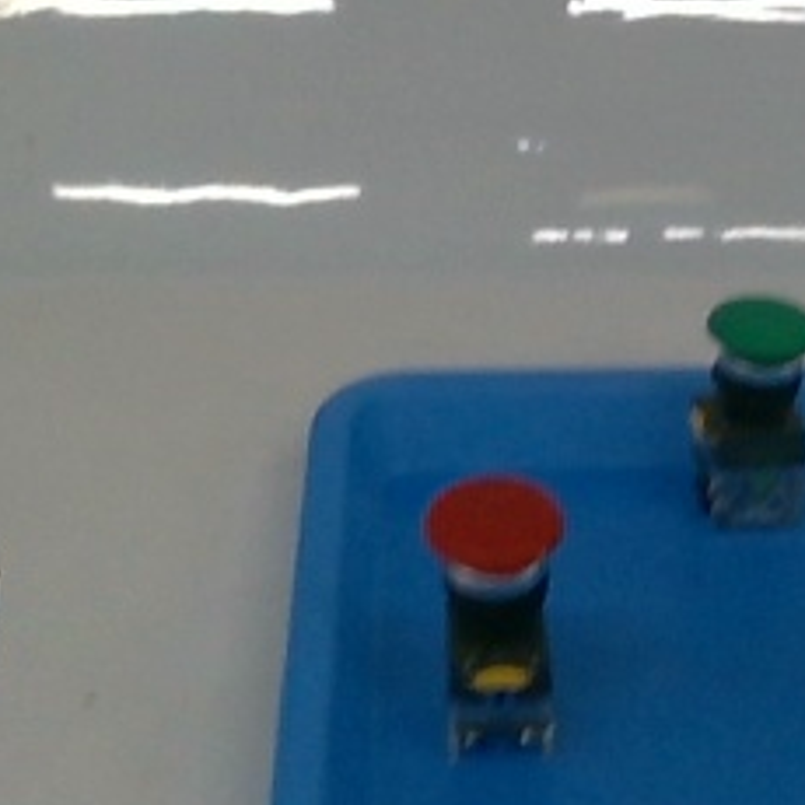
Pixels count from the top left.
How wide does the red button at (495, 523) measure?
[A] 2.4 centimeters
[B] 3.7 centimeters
B
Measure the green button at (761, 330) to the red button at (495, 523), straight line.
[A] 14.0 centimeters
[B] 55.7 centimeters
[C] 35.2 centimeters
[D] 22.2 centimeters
A
